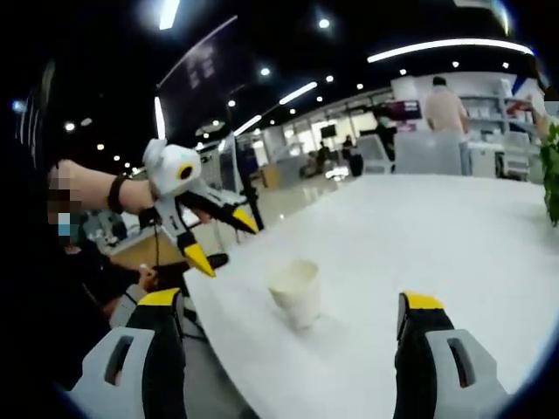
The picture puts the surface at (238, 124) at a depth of 5.63 metres.
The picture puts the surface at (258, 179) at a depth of 6.11 metres.
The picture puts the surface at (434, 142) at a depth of 0.77 metres.
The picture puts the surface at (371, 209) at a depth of 0.64 metres.
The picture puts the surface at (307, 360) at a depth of 0.20 metres.
